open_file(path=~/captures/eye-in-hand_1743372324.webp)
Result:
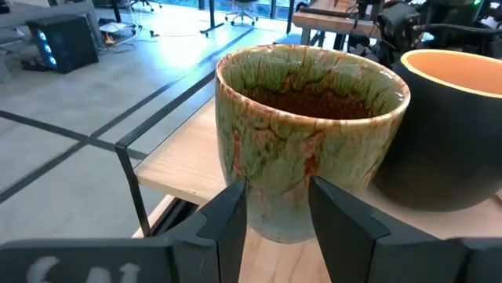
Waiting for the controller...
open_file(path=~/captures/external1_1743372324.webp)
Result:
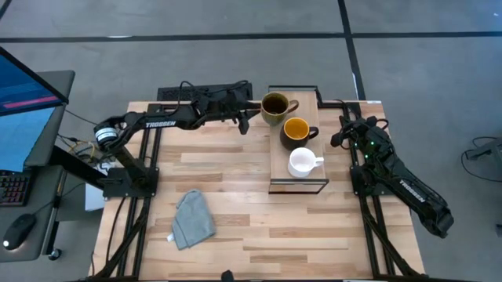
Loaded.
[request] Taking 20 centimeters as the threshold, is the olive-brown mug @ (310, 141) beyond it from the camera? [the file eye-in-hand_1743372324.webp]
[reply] Nope.
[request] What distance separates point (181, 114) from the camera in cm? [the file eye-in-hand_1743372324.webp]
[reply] I'd say 207 centimeters.
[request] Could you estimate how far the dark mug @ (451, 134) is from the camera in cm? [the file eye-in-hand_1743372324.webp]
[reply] Around 15 centimeters.
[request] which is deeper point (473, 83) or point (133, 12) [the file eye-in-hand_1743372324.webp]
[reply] It would be point (133, 12).
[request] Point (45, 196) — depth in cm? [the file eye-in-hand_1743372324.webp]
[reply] It's 137 centimeters away.
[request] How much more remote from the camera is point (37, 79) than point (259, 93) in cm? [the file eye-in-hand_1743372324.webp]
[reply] That's about 229 centimeters.
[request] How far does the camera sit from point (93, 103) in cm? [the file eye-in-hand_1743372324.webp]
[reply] The camera is 214 centimeters from point (93, 103).
